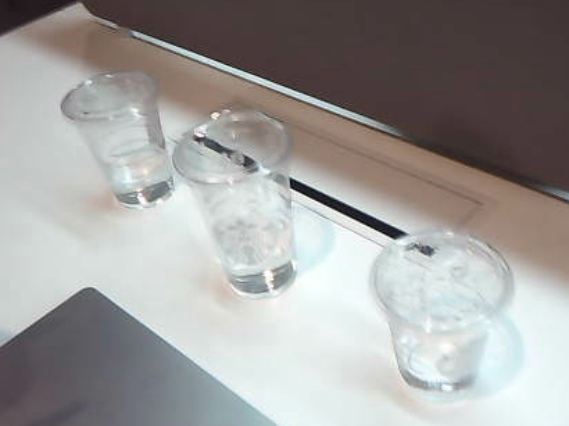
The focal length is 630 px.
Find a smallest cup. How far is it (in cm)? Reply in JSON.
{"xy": [442, 283], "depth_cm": 42.3}
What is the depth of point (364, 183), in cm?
68.6
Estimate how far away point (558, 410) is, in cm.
46.3
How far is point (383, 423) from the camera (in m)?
0.47
